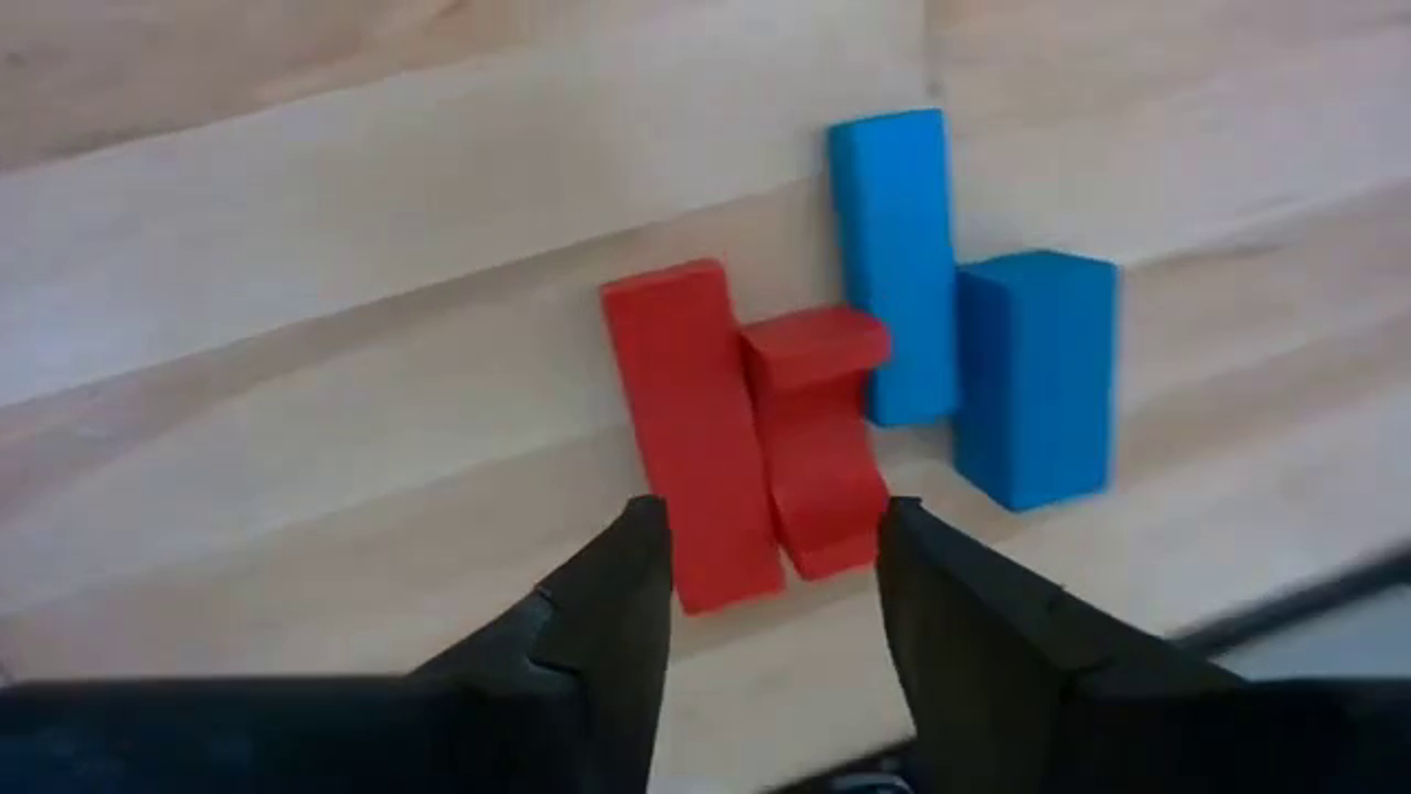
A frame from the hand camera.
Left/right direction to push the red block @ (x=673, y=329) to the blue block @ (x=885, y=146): right.
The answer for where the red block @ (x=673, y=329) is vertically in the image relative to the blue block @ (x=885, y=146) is down.
